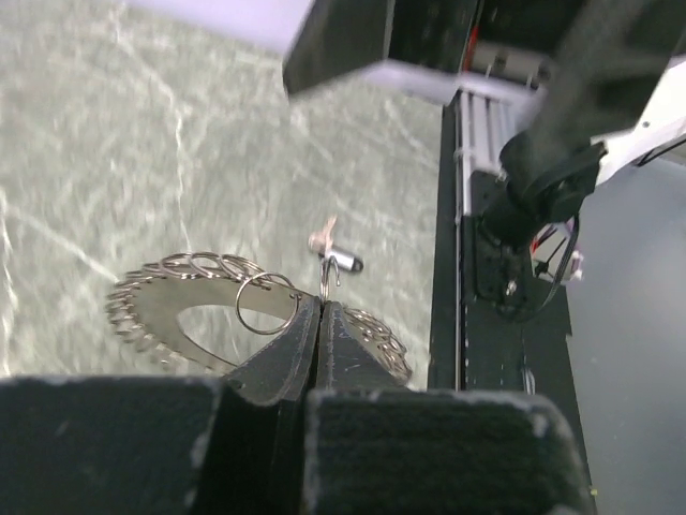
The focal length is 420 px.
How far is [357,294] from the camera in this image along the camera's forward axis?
41.5cm

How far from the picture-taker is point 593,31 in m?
0.12

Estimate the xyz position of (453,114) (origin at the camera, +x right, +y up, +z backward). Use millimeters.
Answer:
(172, 223, -639)

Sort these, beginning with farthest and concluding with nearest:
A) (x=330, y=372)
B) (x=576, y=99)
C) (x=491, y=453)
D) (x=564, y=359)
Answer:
(x=564, y=359), (x=576, y=99), (x=330, y=372), (x=491, y=453)

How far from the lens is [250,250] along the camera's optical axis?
41.4cm

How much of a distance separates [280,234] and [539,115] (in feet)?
1.11

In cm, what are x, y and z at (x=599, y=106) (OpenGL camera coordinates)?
(9.2, 5.5, -14.8)

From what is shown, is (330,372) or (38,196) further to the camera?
(38,196)

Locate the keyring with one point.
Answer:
[162,311]

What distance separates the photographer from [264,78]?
574 mm

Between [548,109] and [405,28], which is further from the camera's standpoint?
[405,28]

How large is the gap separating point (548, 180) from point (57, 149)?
48.5cm

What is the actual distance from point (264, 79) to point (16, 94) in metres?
0.28

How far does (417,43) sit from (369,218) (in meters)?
0.28

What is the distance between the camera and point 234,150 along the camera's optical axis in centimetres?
48.5

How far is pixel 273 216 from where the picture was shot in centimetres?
44.5

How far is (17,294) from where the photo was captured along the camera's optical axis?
33.9 centimetres

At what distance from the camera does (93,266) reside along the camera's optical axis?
14.46 inches
